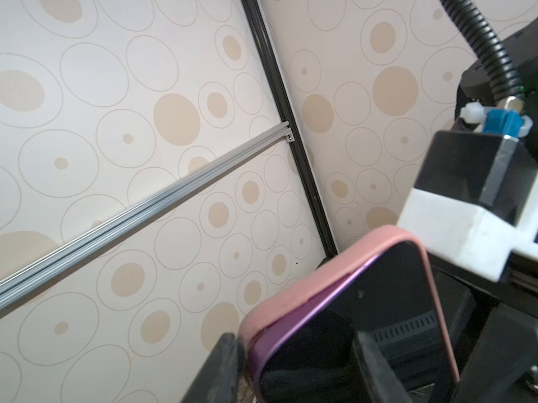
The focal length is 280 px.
how much do i slide the jaws over and up or down so they're lined up on the phone @ x=372, y=292
Measure in inches. No need to be exact. Format: JSON Positive means right and up. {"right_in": 1, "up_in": 1}
